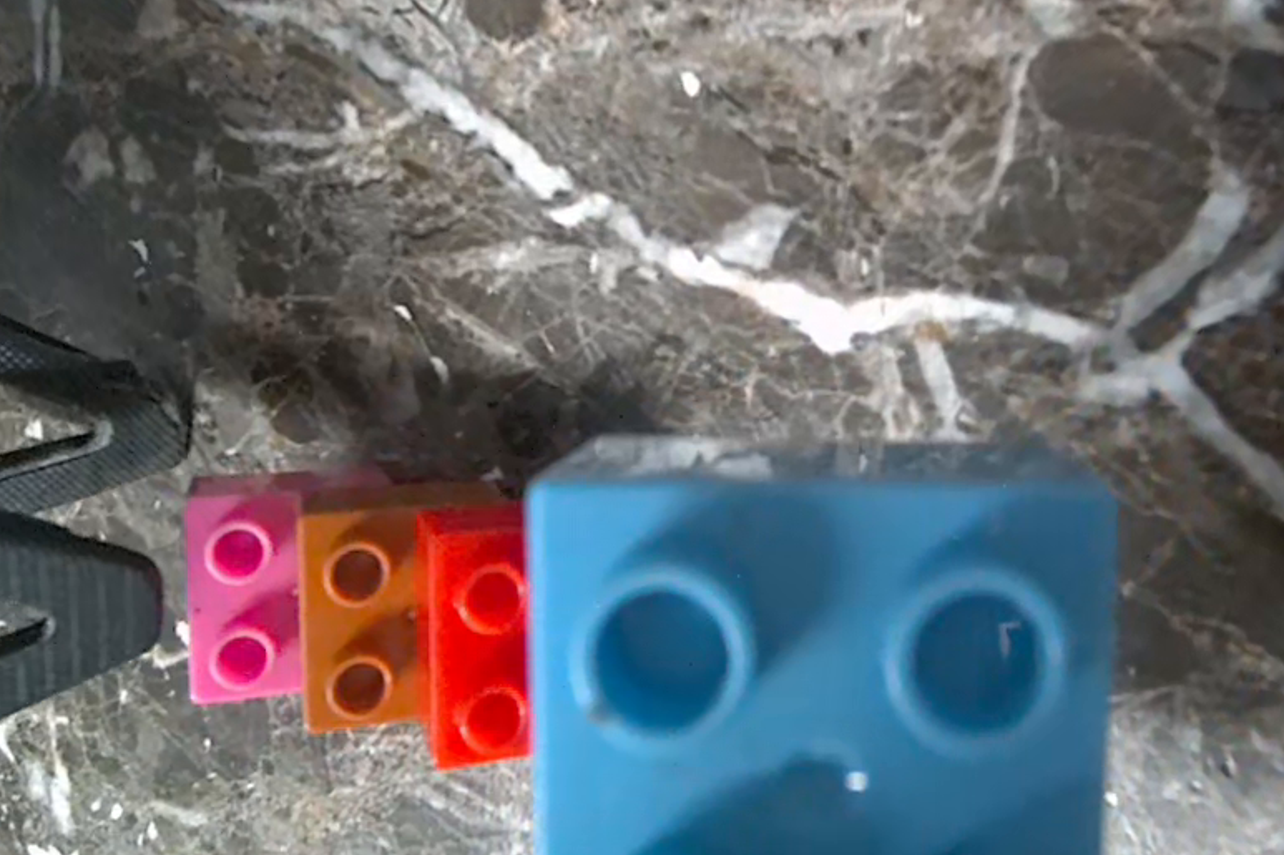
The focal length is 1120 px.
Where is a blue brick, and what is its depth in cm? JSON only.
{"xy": [818, 626], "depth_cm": 6.8}
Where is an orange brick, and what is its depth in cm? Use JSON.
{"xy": [364, 558], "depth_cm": 17.0}
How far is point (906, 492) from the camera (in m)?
0.068
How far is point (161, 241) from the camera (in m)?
0.226
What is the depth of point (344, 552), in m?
0.168
